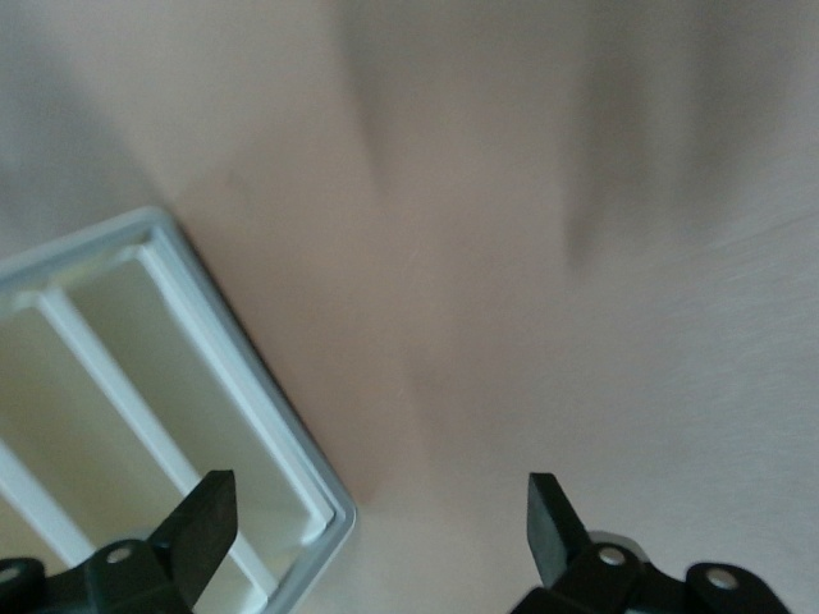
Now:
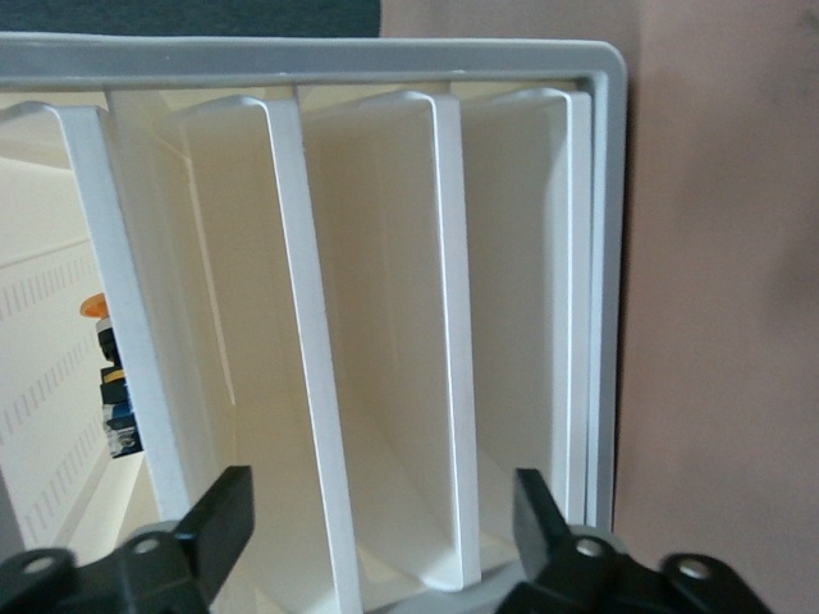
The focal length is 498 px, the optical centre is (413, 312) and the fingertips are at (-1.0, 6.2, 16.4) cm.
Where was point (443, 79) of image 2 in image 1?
[40, 276]
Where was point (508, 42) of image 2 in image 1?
[76, 236]
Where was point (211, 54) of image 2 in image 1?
out of view
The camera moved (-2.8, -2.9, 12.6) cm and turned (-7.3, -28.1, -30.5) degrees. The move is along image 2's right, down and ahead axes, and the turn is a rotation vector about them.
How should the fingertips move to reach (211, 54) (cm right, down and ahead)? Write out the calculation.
Match in image 1: out of view, so can't triangulate
Depth by eye ≈ 16.6 cm
Right of the camera = (x - centre x) × depth / focal length = (211 - 413) × 16.6 / 498 = -6.7 cm
Down from the camera = (y - centre y) × depth / focal length = (54 - 312) × 16.6 / 498 = -8.6 cm
Offset = (right, down, depth) - fingertips = (-6.7, -8.6, 16.6) - (-1.0, 6.2, 16.4) = (-5.7, -14.8, 0.2) cm
Between the fingers? no
